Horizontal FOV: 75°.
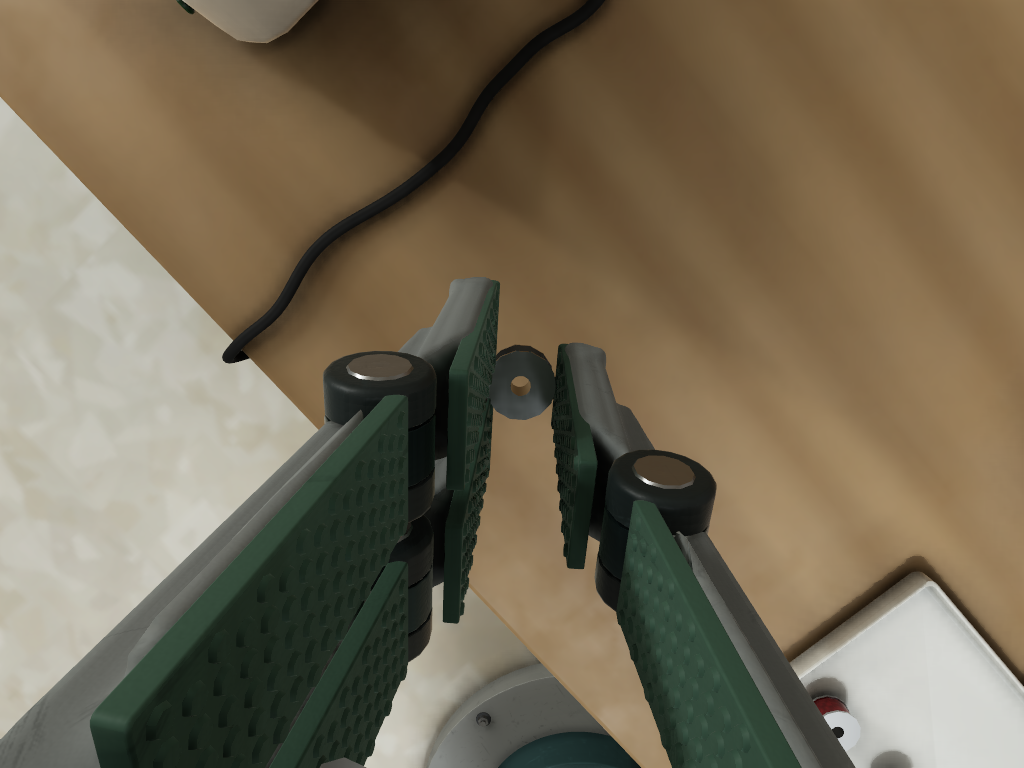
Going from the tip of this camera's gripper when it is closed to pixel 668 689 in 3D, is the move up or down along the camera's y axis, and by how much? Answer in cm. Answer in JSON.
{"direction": "down", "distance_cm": 3.7}

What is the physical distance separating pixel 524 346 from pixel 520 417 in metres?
0.02

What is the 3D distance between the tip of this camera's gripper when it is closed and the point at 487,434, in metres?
0.01

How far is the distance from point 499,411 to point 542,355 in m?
0.02

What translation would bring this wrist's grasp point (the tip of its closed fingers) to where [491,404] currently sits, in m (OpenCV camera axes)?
(-0.009, -0.002, 0.020)

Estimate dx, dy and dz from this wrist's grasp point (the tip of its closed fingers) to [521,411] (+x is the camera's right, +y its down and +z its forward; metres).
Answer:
(0.000, 0.000, 0.019)

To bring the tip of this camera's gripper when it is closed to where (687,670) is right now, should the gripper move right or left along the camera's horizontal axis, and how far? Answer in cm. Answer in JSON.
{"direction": "right", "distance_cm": 2.2}

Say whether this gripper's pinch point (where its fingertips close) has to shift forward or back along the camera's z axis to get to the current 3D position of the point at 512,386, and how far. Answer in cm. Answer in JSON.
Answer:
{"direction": "forward", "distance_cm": 2.5}

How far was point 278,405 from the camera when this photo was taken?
1102 millimetres

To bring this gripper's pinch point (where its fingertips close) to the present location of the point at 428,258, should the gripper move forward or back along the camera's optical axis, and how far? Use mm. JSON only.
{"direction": "forward", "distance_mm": 107}

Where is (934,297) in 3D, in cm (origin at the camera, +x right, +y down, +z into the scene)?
(17.6, -3.6, 27.9)

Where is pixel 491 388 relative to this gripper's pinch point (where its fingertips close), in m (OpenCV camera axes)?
(-0.009, -0.007, 0.018)

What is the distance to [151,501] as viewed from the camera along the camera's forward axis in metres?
1.14

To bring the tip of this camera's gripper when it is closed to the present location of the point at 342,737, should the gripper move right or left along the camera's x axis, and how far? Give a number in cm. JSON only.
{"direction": "left", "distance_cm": 2.9}

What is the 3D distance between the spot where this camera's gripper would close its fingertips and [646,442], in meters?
0.04

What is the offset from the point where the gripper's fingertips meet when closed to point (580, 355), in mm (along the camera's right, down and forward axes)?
(15, -16, 4)

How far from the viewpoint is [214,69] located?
27.2cm

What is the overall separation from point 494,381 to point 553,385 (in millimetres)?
17

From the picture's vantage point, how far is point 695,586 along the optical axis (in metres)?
0.10

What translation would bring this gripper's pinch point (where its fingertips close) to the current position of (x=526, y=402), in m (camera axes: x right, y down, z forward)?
(0.001, -0.003, 0.019)
